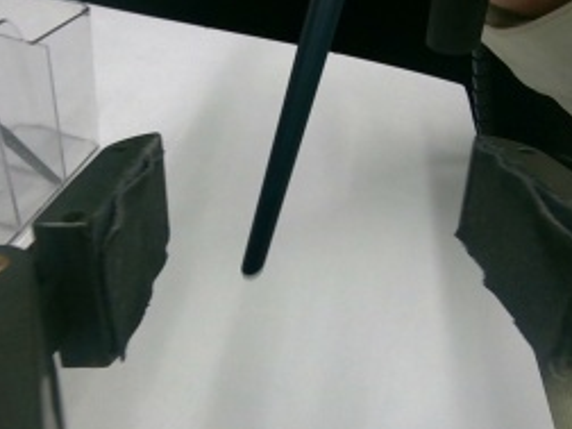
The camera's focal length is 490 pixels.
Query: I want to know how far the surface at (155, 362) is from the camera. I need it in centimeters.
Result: 20.3cm
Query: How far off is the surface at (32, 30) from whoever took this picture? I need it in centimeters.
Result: 25.9cm
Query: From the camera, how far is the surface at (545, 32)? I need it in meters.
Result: 0.240m
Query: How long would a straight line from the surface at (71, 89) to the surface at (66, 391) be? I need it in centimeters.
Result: 14.6cm
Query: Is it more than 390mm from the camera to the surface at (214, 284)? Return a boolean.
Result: false
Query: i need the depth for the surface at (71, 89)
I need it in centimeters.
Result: 24.7cm
